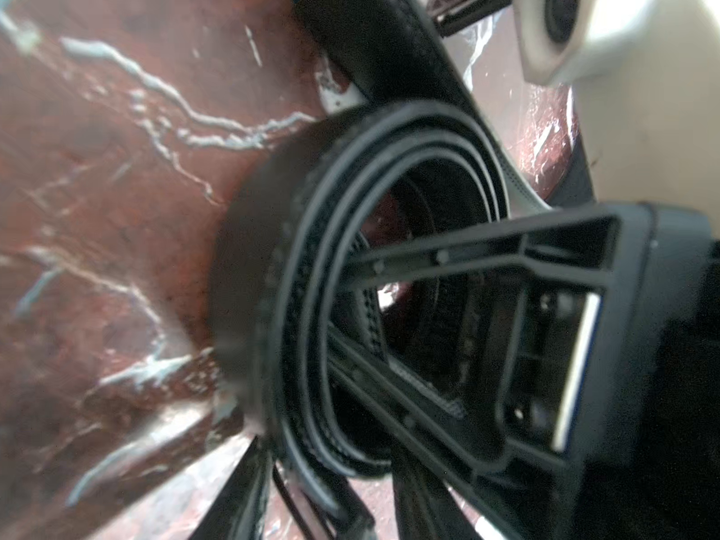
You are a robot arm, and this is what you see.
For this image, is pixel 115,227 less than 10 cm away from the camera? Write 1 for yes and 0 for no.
1
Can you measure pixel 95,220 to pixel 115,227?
0.4 cm
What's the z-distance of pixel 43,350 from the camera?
5.8 cm
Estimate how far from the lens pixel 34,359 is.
5.7 cm
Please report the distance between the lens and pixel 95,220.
6.0 cm
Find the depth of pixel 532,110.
21.0 cm
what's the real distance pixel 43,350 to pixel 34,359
0.2 cm
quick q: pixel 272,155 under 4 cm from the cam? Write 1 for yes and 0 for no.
0
